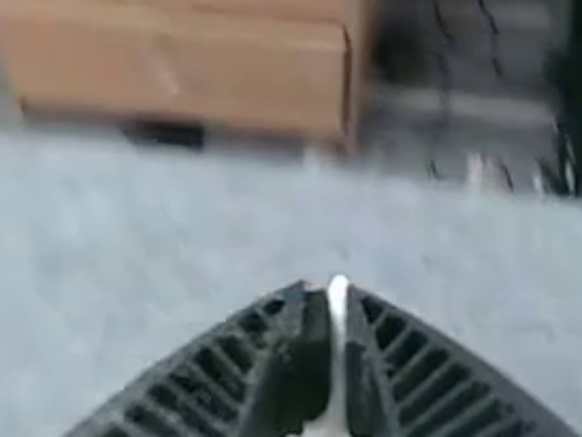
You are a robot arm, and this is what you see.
1. For this image, determine the depth of point (480, 171). Measure in inches.
51.8 in
2. Where along the depth axis is point (476, 263), counting from the camera (inches)?
16.7 in
3. If you measured from the camera, would point (246, 235) or point (301, 135) be closer?
point (246, 235)
4. Tell me the distance between the camera and point (346, 203). Measure in inches.
17.6 in
5. how far away is point (118, 308) from the camera in this shot
Measure in inches.
16.6 in
6. From this vantage point, how far off is point (37, 160) (inches)?
18.5 in
7. How far is point (346, 203) to point (246, 235) (inches)?
1.9 in
